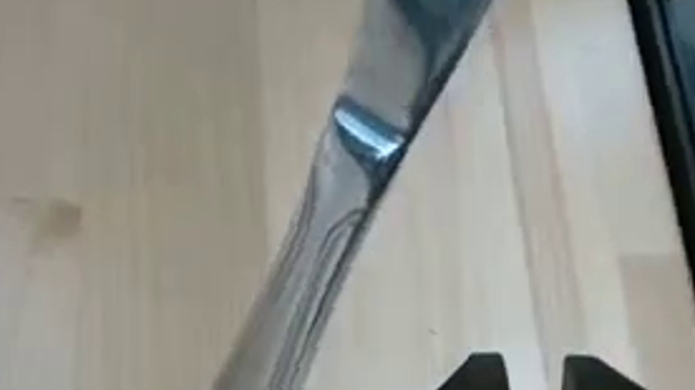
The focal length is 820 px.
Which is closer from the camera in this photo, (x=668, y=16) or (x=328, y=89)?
(x=328, y=89)

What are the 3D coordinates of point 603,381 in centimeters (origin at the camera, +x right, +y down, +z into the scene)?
(2.9, 2.1, 8.7)

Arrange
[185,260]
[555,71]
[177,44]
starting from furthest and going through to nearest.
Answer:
[555,71], [177,44], [185,260]

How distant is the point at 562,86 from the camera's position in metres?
0.308

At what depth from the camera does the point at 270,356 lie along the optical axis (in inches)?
7.96

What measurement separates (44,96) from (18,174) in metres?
0.021

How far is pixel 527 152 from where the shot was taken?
0.283 meters

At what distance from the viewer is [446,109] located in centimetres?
26.9

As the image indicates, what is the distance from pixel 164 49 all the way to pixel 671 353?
20.3 cm

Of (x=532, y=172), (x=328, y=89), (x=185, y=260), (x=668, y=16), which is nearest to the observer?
(x=185, y=260)

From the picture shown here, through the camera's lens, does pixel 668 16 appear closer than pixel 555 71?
No

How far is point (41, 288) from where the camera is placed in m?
0.181

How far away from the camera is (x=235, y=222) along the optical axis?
0.693ft

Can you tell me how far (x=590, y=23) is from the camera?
0.334 m

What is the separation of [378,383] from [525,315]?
0.062 meters

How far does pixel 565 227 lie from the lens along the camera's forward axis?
0.280m

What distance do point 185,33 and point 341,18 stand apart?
5.4 centimetres

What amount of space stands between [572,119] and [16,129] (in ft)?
0.641

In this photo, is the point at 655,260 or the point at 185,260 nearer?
the point at 185,260

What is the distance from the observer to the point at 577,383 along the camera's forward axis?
8.8cm

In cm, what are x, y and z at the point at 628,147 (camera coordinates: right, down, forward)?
(11.3, -1.9, 31.8)

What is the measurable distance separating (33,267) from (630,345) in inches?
7.67

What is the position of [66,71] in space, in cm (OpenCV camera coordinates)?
(-6.6, -2.9, 20.3)
